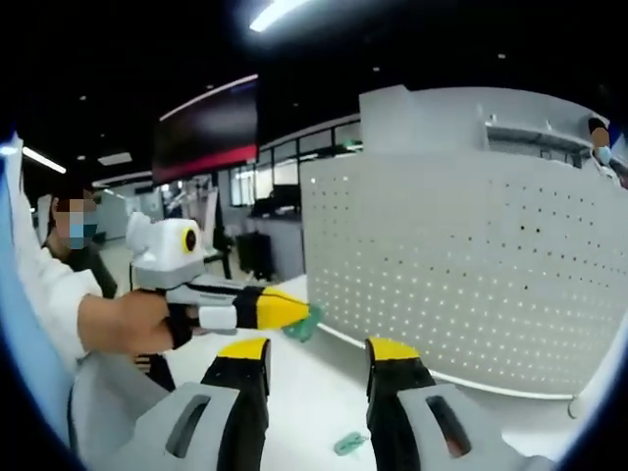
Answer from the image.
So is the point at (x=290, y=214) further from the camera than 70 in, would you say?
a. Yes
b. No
a

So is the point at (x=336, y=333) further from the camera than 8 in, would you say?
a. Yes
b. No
a

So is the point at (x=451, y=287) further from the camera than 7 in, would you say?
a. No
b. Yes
b

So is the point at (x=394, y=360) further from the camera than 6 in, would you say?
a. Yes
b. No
b

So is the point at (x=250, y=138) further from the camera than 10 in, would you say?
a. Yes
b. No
a

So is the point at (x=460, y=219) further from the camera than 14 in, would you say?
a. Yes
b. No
b

